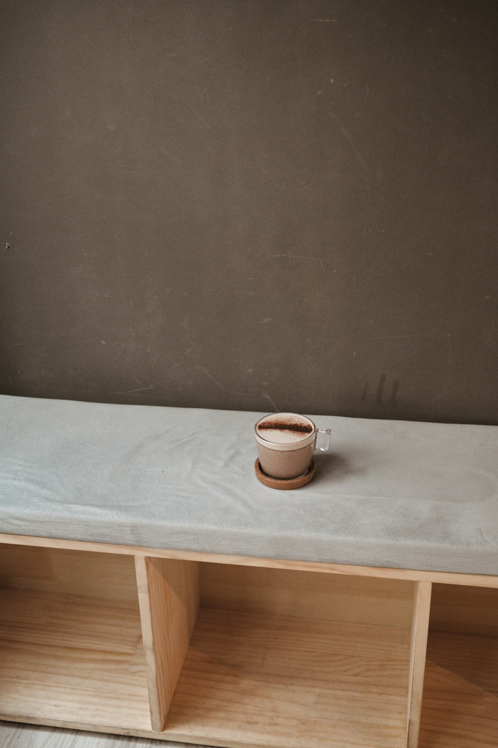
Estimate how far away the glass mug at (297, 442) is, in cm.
120.7
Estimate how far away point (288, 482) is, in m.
1.21
